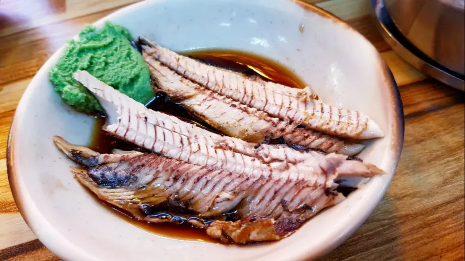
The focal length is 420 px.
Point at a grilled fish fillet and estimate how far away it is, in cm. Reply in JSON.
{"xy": [211, 192], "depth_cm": 11.9}
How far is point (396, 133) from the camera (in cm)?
11.6
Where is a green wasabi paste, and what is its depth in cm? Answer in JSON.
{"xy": [102, 65], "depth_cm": 13.8}
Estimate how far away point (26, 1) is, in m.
0.185
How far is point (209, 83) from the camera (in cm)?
14.3
